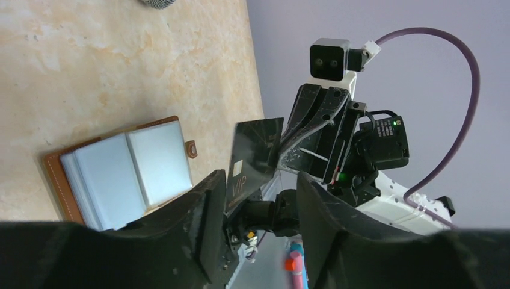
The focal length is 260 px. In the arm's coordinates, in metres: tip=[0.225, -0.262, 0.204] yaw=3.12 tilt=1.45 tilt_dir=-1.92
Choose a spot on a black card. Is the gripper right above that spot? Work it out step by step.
Black card: pixel (257, 135)
Going straight down, the gripper lands at: (46, 195)
Error right in the picture ≈ 0.022 m
Error up in the picture ≈ 0.036 m
Picture right, in the arm's axes = (cos(yaw), sin(yaw)) = (cos(3.12), sin(3.12)) = (-1.000, 0.022)
Picture up, in the arm's axes = (-sin(yaw), cos(yaw)) = (-0.022, -1.000)
Move = error right × picture right + error up × picture up = 0.022 × (-1.000, 0.022) + 0.036 × (-0.022, -1.000) = (-0.023, -0.036) m
Target = tip + move = (0.225, -0.262) + (-0.023, -0.036) = (0.202, -0.298) m
Distance to move = √((-0.023)² + (-0.036)²) = 0.043 m
Lined up (within 0.02 m)? 0.043 ≥ 0.02, so no
